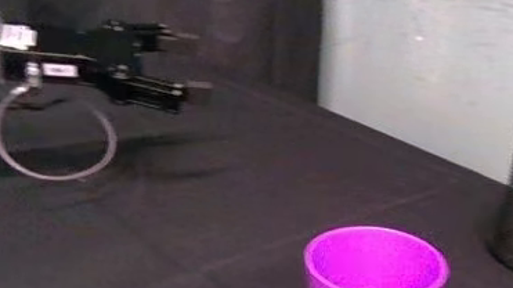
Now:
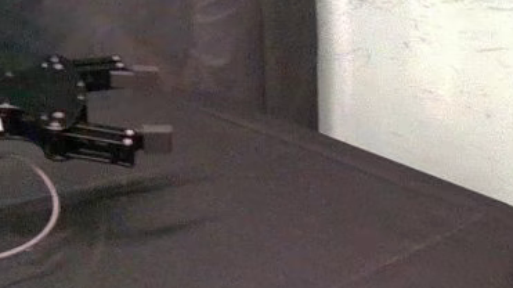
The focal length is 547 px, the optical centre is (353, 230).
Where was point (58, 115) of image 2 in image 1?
[122, 67]
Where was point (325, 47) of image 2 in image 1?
[328, 32]
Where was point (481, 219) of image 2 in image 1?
[458, 184]
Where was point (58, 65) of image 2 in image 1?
[118, 27]
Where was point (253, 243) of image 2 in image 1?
[269, 188]
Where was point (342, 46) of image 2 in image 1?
[344, 32]
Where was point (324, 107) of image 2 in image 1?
[324, 84]
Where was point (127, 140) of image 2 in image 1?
[176, 91]
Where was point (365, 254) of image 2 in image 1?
[361, 202]
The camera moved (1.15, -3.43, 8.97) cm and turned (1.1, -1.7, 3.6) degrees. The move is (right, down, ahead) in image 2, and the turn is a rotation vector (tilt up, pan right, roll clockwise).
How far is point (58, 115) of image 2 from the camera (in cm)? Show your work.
Match in image 1: (122, 67)
Lens distortion: small
Corrected for the turn = (122, 67) rotated by (-1.1, 1.7, -3.6) degrees = (133, 94)
Disparity in x = 133 - 58 = 75 px
Pixels from centre = 133 - 353 = -220 px
Depth = (focal length * move right - pixels from centre * move ahead) / disparity = (547 * 1.15 - (-220) * 8.97) / 75 = (629.05 - (-1973.4)) / 75 = 2602.45 / 75 = 34.7 cm
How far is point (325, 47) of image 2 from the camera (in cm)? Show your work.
Match in image 1: (328, 32)
Lens distortion: small
Corrected for the turn = (328, 32) rotated by (-1.1, 1.7, -3.6) degrees = (332, 45)
Disparity in x = 332 - 325 = 7 px, too small to triangulate
Depth by eye ~ 103.7 cm
